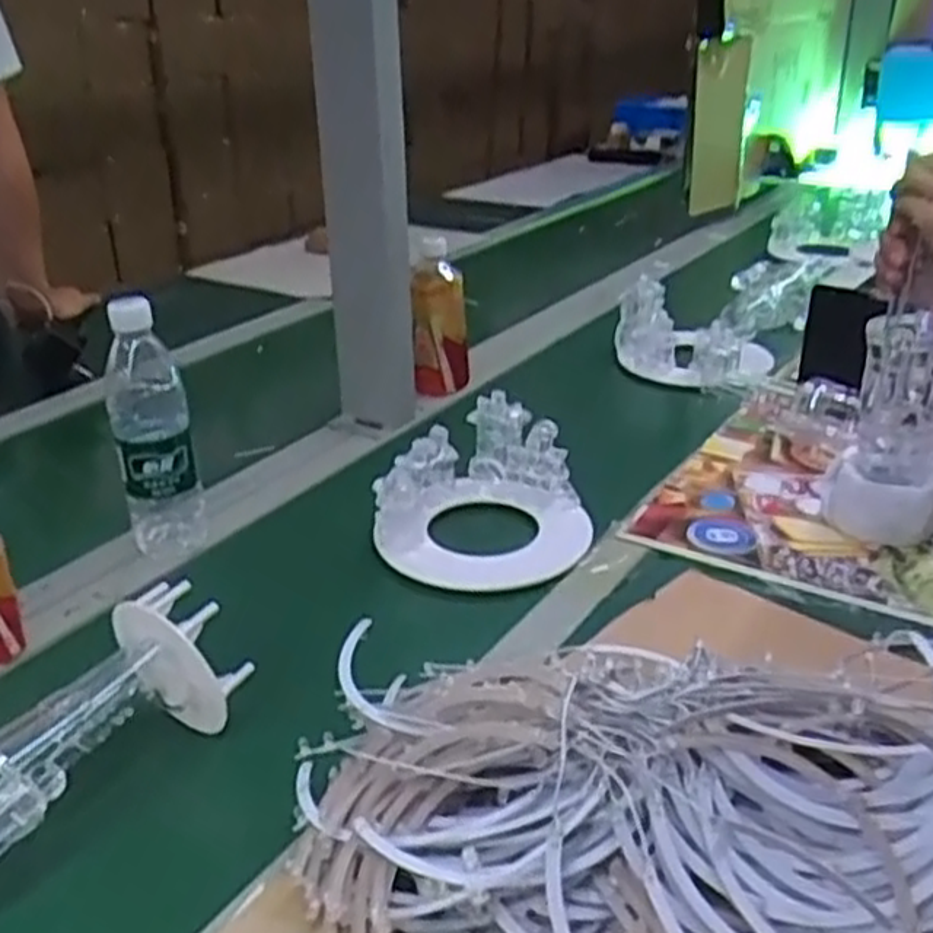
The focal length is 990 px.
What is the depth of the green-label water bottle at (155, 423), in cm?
84.6
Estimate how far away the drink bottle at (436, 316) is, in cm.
117.1
